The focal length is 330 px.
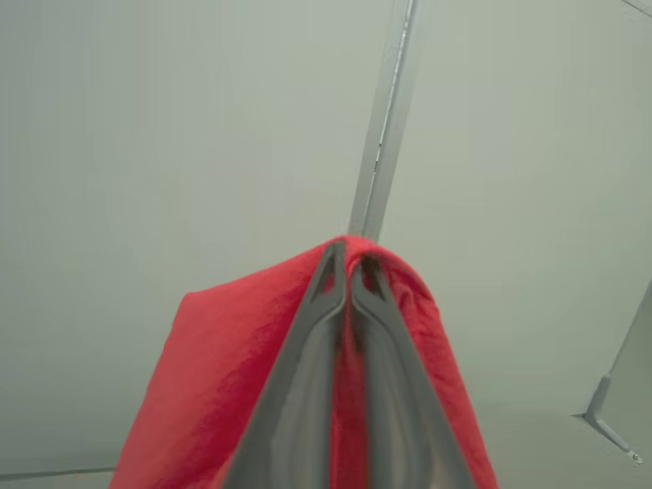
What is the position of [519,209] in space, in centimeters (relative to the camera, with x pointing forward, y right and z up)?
(59.7, 35.6, 6.5)

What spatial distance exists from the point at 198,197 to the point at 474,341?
628 mm

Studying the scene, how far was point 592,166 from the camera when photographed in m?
0.606

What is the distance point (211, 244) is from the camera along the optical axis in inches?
19.65

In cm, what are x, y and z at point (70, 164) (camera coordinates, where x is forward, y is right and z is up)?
(43.0, -33.3, 10.4)

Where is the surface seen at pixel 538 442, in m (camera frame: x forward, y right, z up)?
(0.576, 0.378, -0.354)

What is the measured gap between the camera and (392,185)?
1.730 ft

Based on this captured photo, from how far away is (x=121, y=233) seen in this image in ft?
1.530

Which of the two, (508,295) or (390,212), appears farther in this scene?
(508,295)

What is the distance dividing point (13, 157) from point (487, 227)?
71.7 centimetres

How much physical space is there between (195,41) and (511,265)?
2.147 ft

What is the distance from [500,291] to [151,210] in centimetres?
64.9

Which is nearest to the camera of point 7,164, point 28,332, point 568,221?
point 7,164

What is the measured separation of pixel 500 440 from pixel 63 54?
0.854 m

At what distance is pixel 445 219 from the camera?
569mm

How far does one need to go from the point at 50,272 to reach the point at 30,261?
2.7 cm

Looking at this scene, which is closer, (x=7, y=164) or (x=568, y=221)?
(x=7, y=164)

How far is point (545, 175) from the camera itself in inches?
23.08

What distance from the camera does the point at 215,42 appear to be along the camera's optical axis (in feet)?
1.381

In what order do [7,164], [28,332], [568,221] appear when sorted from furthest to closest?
[568,221] → [28,332] → [7,164]

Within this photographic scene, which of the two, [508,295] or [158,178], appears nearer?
[158,178]

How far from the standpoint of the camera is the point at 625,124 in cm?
59.4

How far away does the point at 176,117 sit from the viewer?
1.442 feet
